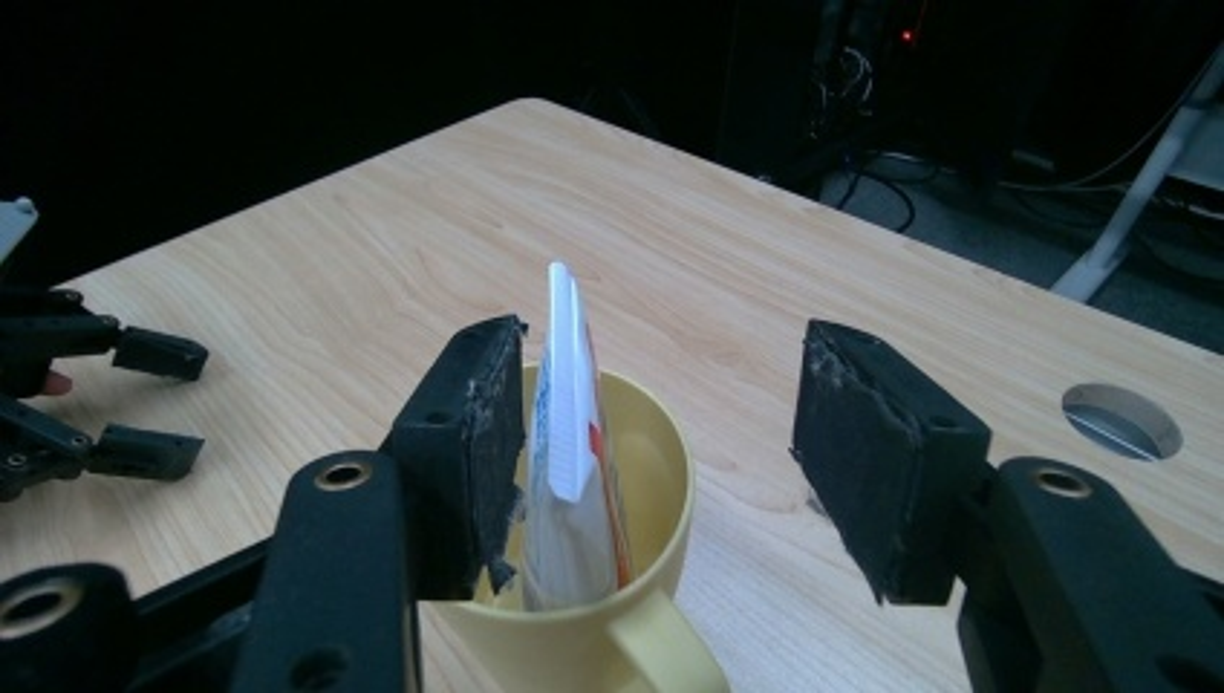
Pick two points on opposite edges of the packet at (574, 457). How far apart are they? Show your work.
Actual size ≈ 7.5 cm
Edges: (574, 278), (574, 604)
Apparent size = 604 − 278 = 326 px
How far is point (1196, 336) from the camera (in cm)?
128.1
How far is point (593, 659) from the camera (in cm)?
16.3
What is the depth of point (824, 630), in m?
0.238
